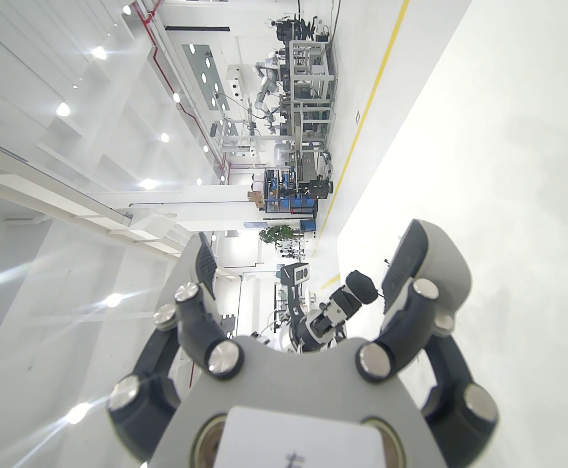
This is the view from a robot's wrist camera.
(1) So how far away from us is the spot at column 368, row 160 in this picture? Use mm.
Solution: Roughly 2211 mm
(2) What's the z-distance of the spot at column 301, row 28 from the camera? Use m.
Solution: Roughly 4.109 m
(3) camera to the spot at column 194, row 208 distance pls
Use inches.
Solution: Roughly 213.7 in
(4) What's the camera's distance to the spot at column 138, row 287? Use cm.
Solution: Roughly 488.2 cm
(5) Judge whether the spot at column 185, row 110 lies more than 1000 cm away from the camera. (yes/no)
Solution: No
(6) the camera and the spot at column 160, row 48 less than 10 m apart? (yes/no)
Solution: Yes
